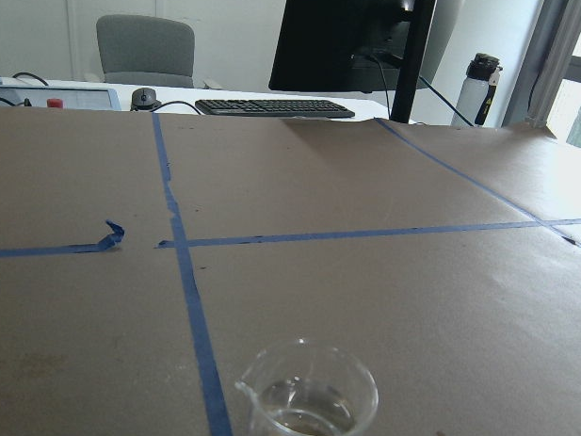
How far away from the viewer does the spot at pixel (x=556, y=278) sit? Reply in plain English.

The spot at pixel (x=556, y=278) has a depth from the camera of 15.4 inches.

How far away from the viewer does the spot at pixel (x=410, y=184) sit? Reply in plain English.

The spot at pixel (x=410, y=184) has a depth from the camera of 21.9 inches.

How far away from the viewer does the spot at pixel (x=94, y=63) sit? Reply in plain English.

The spot at pixel (x=94, y=63) has a depth from the camera of 91.5 inches.

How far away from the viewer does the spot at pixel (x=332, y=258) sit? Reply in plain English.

The spot at pixel (x=332, y=258) has a depth from the camera of 14.6 inches.

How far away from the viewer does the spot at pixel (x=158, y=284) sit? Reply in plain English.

The spot at pixel (x=158, y=284) has a depth from the camera of 12.1 inches.

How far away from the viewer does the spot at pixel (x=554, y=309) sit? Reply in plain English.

The spot at pixel (x=554, y=309) has a depth from the camera of 13.6 inches.

